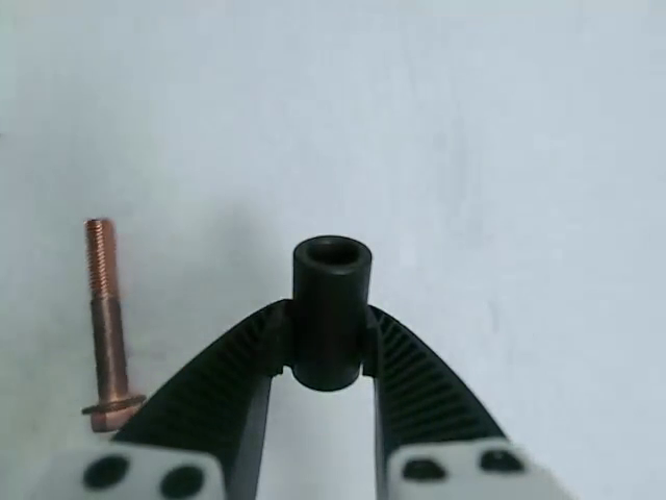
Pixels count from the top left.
1. Say the depth of point (110, 454). A rough figure will do.
Maybe 8 centimeters.
2. what is distance of point (445, 238) to the camera
A rough figure will do.
18 centimeters, roughly.
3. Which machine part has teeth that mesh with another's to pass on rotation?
A gear
4. whats closer to the camera the black sleeve near (331, 302) or point (530, 172)
The black sleeve near (331, 302) sits closer.
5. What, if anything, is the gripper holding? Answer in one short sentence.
The gripper is holding a black hollow cylinder between its two fingers.
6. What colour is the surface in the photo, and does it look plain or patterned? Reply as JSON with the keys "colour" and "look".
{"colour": "white", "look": "plain"}
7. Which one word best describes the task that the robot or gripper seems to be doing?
Grasping
